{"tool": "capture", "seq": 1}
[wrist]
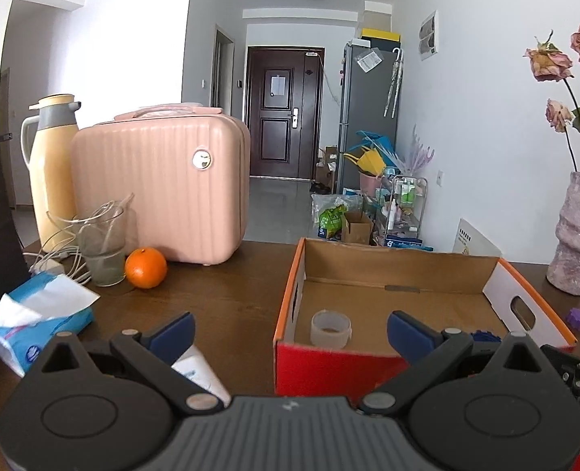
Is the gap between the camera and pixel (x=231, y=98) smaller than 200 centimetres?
No.
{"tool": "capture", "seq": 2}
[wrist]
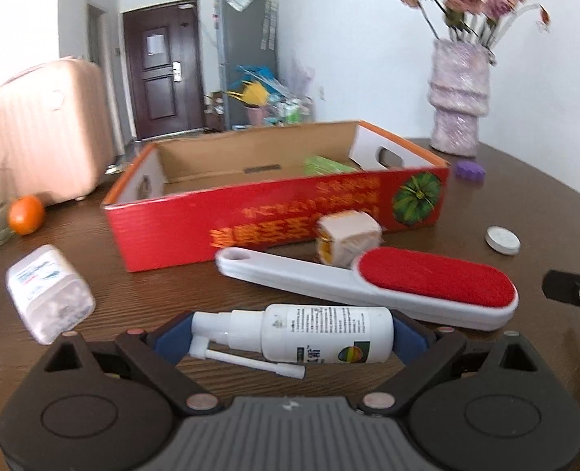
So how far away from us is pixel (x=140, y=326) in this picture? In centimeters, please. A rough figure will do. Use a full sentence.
In camera coordinates, pixel (x=140, y=326) has a depth of 20 centimetres.
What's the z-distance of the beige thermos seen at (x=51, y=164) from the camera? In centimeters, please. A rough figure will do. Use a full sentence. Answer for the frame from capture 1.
The scene depth at the beige thermos seen at (x=51, y=164) is 42 centimetres.
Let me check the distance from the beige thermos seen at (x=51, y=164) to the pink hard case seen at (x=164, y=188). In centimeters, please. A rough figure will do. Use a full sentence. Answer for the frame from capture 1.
In the real scene, the beige thermos seen at (x=51, y=164) and the pink hard case seen at (x=164, y=188) are separated by 26 centimetres, point to point.
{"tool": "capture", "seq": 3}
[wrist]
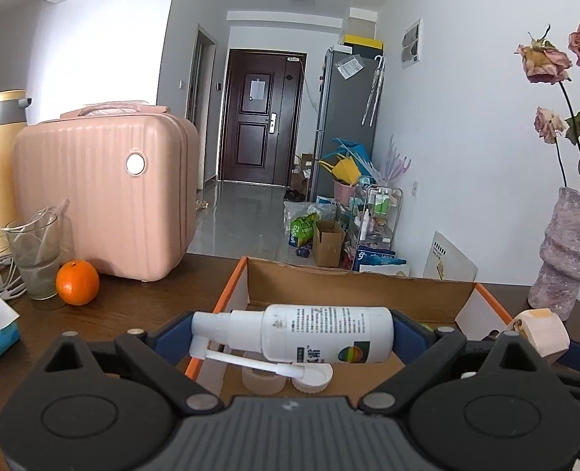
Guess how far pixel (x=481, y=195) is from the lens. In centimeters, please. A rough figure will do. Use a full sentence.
From where the picture was taken, pixel (x=481, y=195) is about 105 centimetres away.
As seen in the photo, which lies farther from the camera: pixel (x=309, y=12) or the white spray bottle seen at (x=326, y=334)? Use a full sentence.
Comparing the white spray bottle seen at (x=326, y=334) and pixel (x=309, y=12), the more distant object is pixel (x=309, y=12).
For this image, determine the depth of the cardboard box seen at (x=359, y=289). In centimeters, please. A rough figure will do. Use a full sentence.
The cardboard box seen at (x=359, y=289) has a depth from the camera of 38 centimetres.
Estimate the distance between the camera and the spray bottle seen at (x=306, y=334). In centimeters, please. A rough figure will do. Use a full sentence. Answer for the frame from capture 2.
Seen from the camera, the spray bottle seen at (x=306, y=334) lies at a depth of 12 centimetres.
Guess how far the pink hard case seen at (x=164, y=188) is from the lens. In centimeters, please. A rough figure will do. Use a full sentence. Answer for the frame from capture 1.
The camera is separated from the pink hard case seen at (x=164, y=188) by 42 centimetres.
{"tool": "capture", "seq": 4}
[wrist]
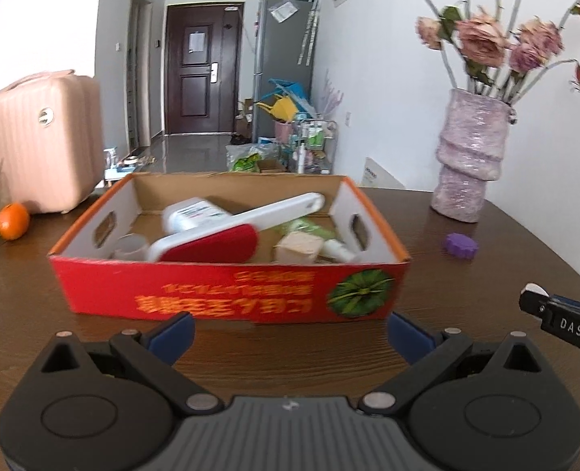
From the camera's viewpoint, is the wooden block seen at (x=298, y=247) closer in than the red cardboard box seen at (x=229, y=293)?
No.
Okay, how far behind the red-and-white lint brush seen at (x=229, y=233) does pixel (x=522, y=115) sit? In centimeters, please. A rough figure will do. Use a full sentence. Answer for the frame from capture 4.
The distance from the camera to pixel (x=522, y=115) exceeds that to the red-and-white lint brush seen at (x=229, y=233) by 20 centimetres.
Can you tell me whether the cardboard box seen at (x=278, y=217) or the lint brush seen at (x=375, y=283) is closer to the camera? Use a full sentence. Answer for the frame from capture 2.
Comparing how far the cardboard box seen at (x=278, y=217) and the lint brush seen at (x=375, y=283) are from the camera, the nearer is the lint brush.
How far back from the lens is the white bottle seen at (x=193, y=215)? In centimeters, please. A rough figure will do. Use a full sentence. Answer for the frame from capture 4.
Along the camera's viewing axis, the white bottle seen at (x=193, y=215) is 36 centimetres out.
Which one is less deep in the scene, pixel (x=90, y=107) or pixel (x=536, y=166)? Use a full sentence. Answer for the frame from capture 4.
Of pixel (x=90, y=107) and pixel (x=536, y=166), the camera is closer to pixel (x=90, y=107).
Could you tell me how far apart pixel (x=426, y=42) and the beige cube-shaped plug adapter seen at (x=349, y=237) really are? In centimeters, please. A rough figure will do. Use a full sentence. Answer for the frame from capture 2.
distance from pixel (x=426, y=42) to the beige cube-shaped plug adapter seen at (x=349, y=237) is roughly 98 centimetres
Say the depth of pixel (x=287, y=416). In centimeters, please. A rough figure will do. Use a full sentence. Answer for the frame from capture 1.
The estimated depth of pixel (x=287, y=416) from the camera is 5 centimetres.
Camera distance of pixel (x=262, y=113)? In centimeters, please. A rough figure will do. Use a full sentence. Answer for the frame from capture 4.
Relative to the camera, pixel (x=262, y=113) sits at a depth of 282 centimetres.
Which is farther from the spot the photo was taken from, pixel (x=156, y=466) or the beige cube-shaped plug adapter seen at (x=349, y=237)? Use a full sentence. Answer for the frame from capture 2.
For pixel (x=156, y=466) versus the beige cube-shaped plug adapter seen at (x=349, y=237), the deeper object is the beige cube-shaped plug adapter seen at (x=349, y=237).
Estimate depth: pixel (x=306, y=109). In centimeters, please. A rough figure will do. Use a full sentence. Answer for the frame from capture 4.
Pixel (x=306, y=109) sits 218 centimetres from the camera.
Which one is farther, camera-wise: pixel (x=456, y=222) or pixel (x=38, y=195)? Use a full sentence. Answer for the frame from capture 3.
Between pixel (x=38, y=195) and pixel (x=456, y=222), the one that lies farther from the camera is pixel (x=456, y=222).
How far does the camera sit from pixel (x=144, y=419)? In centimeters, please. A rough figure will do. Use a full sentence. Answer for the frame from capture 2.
By my estimate, pixel (x=144, y=419) is 5 centimetres from the camera.
